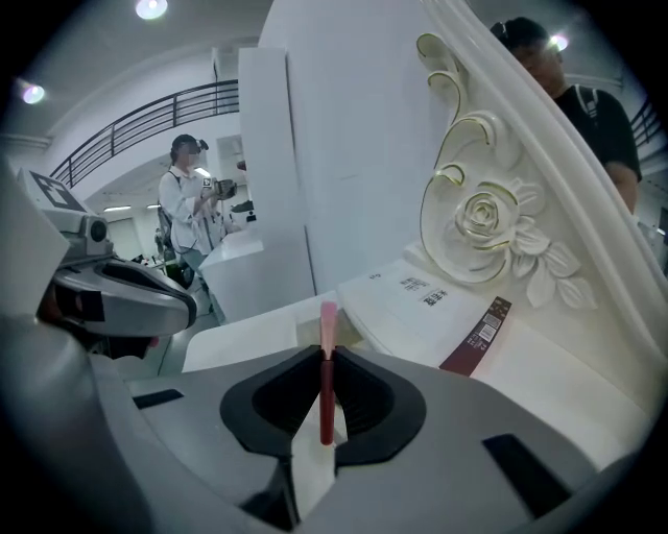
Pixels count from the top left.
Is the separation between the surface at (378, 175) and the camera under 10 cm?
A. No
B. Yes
A. No
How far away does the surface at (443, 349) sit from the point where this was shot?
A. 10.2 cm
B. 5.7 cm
A. 10.2 cm
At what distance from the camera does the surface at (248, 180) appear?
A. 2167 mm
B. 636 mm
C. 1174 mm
B. 636 mm
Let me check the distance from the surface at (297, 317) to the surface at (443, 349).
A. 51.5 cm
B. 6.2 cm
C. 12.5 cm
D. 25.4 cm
D. 25.4 cm
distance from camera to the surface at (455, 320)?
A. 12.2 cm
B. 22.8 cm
A. 12.2 cm
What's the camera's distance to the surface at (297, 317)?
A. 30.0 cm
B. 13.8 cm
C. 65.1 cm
A. 30.0 cm
